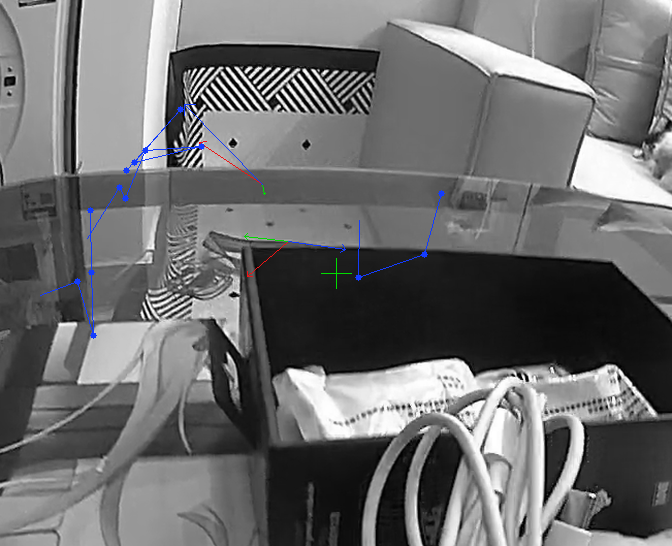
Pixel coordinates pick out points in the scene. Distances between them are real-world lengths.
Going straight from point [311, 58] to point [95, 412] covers 145.1 cm.
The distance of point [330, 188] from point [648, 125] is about 114.9 cm.
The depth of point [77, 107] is 105.0 cm.
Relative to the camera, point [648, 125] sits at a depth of 140.6 cm.
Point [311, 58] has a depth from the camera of 158.6 cm.
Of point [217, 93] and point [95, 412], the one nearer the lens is point [95, 412].
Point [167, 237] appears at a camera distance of 47.1 cm.
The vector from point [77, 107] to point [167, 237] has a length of 72.7 cm.
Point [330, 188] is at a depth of 58.8 cm.
